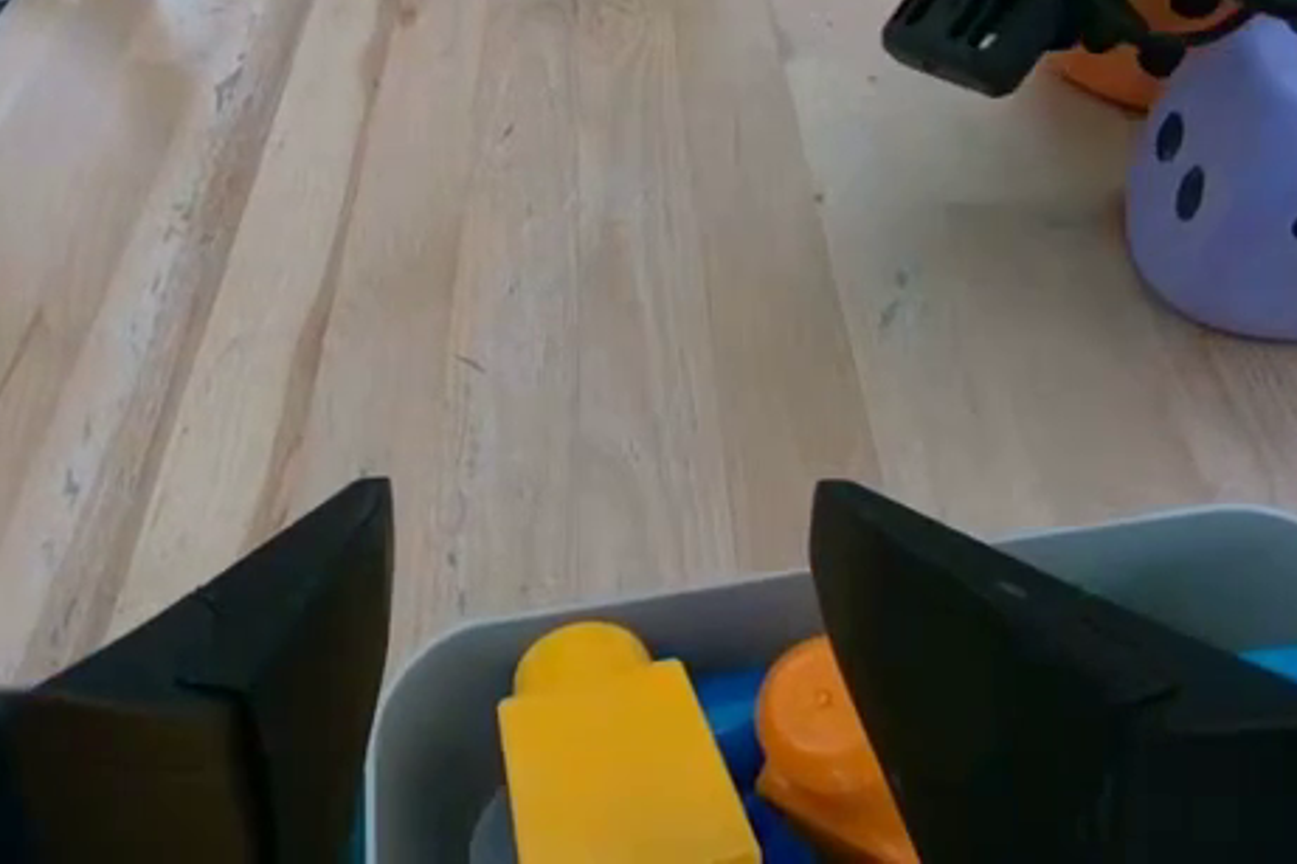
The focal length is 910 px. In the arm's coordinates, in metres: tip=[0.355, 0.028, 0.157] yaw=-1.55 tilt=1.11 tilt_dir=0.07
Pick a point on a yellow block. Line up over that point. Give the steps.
Yellow block: at (614, 764)
Going straight down, the gripper lands at: (619, 689)
Gap right in the picture ≈ -0.001 m
Gap up in the picture ≈ -0.012 m
Picture right, in the arm's axes = (cos(yaw), sin(yaw)) = (cos(-1.55), sin(-1.55)) = (0.021, -1.000)
Picture up, in the arm's axes = (-sin(yaw), cos(yaw)) = (1.000, 0.021)
Move = gap right × picture right + gap up × picture up = -0.001 × (0.021, -1.000) + (-0.012) × (1.000, 0.021) = (-0.012, 0.001) m
Target = tip + move = (0.355, 0.028) + (-0.012, 0.001) = (0.343, 0.029) m
Length of the move = √((-0.012)² + 0.001²) = 0.012 m
Lined up to begin with (within 0.02 m)? 0.012 < 0.02, so yes
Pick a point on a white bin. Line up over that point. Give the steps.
White bin: at (1244, 578)
Going straight down, the gripper lands at: (619, 689)
Gap right in the picture ≈ 0.130 m
Gap up in the picture ≈ 0.033 m
Picture right, in the arm's axes = (cos(yaw), sin(yaw)) = (cos(-1.55), sin(-1.55)) = (0.021, -1.000)
Picture up, in the arm's axes = (-sin(yaw), cos(yaw)) = (1.000, 0.021)
Move = gap right × picture right + gap up × picture up = 0.130 × (0.021, -1.000) + 0.033 × (1.000, 0.021) = (0.036, -0.129) m
Target = tip + move = (0.355, 0.028) + (0.036, -0.129) = (0.391, -0.101) m
Length of the move = √(0.036² + (-0.129)²) = 0.134 m
Lined up to begin with (within 0.02 m)? 0.134 ≥ 0.02, so no
